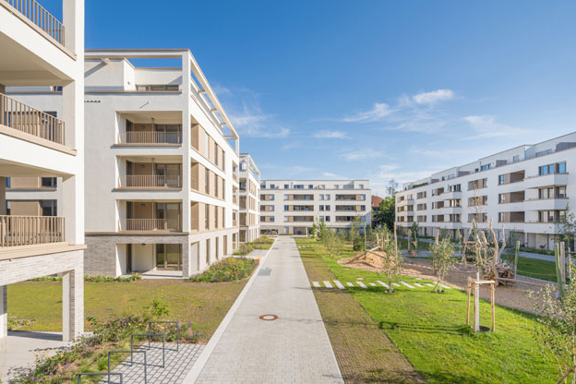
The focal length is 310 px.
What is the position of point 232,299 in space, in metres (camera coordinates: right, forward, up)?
(-2.80, 15.42, -5.39)

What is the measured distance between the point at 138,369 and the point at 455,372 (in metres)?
8.16

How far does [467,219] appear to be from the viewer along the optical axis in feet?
178

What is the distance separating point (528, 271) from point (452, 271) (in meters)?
5.87

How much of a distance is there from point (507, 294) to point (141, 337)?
17803mm

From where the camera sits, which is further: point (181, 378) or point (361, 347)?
point (361, 347)

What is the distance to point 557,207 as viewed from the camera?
35997 millimetres

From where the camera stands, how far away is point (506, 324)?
37.4 ft

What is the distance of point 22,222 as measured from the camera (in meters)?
9.27

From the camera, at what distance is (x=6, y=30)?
25.8 feet

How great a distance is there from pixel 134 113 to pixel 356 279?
62.0 feet

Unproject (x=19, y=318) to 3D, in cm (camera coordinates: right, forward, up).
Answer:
(-1094, 1258, -514)

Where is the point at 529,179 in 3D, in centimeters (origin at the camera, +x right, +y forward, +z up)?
(3159, 4015, 162)

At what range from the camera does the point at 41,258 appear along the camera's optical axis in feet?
29.4

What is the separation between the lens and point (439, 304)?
1424cm

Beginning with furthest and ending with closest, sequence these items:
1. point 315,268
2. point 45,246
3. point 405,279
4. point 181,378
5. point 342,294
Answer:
point 315,268
point 405,279
point 342,294
point 45,246
point 181,378

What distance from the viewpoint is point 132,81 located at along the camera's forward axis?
22.9 meters

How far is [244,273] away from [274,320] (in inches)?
388

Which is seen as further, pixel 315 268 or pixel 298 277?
pixel 315 268

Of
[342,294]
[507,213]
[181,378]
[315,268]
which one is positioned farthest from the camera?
[507,213]

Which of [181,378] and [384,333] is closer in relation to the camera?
[181,378]

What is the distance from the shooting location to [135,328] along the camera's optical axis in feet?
34.7

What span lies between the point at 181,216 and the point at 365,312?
15.6 m
